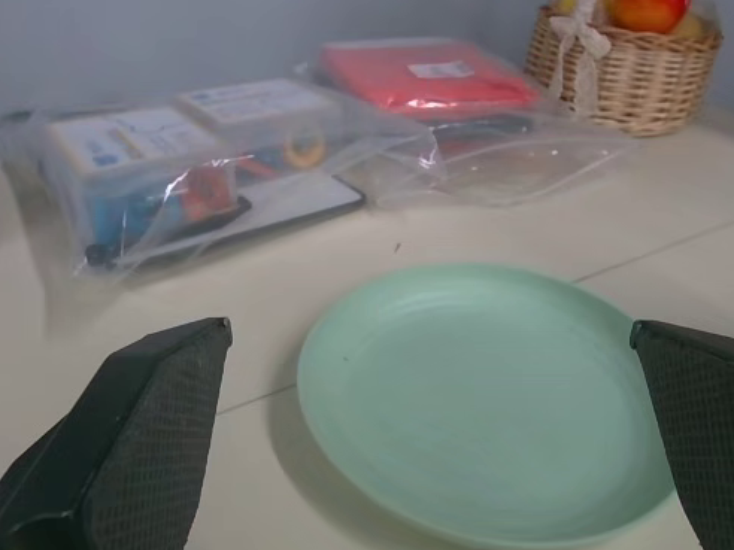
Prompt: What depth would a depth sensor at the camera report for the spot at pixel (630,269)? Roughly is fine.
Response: 42 cm

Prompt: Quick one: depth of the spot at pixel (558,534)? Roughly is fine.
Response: 23 cm

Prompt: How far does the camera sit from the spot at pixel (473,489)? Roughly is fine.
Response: 25 cm

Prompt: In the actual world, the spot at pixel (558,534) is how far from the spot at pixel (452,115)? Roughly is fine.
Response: 39 cm

